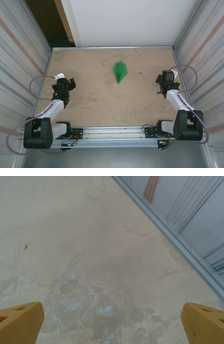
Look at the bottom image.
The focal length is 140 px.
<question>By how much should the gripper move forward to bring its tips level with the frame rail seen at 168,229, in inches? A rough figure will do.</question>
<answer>8 in.</answer>
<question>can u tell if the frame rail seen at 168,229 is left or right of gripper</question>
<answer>Right.</answer>
